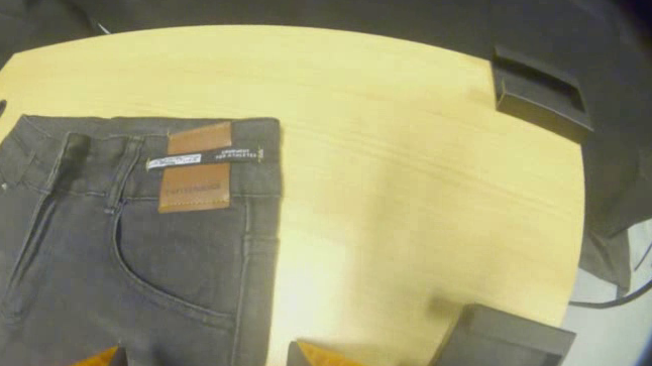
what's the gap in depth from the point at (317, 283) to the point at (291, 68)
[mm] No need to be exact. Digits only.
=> 67
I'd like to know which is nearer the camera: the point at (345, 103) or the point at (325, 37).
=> point at (345, 103)
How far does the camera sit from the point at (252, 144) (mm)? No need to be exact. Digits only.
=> 186
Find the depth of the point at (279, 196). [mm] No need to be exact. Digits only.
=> 173
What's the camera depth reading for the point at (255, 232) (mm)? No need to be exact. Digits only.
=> 162
